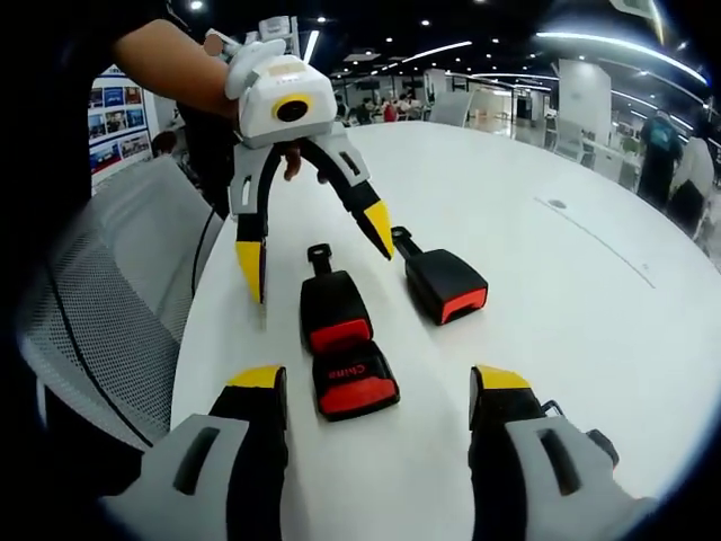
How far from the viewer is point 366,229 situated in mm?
204

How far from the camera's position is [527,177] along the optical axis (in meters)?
0.484

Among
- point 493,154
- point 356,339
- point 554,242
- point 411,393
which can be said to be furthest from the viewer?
point 493,154

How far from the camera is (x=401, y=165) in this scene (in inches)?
22.97

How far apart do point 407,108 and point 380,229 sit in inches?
220.72

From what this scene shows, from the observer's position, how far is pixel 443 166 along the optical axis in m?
0.553

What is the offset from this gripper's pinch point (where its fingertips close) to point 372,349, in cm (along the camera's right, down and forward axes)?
(-0.1, -0.4, 3.1)

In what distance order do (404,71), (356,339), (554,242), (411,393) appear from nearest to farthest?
(411,393) → (356,339) → (554,242) → (404,71)

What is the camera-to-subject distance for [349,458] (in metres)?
0.115

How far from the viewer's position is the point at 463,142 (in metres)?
0.820

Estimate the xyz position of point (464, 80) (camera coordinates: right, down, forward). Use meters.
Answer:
(2.636, -5.037, 4.643)

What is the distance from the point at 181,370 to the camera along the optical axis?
0.167 metres

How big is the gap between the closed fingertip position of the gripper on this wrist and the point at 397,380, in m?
0.044

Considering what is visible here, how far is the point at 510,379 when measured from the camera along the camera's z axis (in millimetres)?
82

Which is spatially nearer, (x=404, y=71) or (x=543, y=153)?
(x=543, y=153)

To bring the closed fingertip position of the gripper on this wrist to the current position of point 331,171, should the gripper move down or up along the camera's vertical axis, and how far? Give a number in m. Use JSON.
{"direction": "up", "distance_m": 0.141}

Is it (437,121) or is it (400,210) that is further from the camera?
(437,121)

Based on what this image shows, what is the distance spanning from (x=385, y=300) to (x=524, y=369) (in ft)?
0.463

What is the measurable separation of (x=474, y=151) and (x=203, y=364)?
878 mm

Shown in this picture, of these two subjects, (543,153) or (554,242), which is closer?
(554,242)

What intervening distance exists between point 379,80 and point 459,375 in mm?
7034

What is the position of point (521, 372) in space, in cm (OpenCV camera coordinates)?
(11.9, 8.4, 14.4)

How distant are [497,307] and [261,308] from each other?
0.774 ft

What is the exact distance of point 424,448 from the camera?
0.116m

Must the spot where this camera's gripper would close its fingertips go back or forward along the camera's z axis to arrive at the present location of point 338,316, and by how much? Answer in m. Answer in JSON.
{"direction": "forward", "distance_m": 0.047}

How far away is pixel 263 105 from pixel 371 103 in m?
6.353

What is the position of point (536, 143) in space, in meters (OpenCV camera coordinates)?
(3.542, -2.550, 3.580)
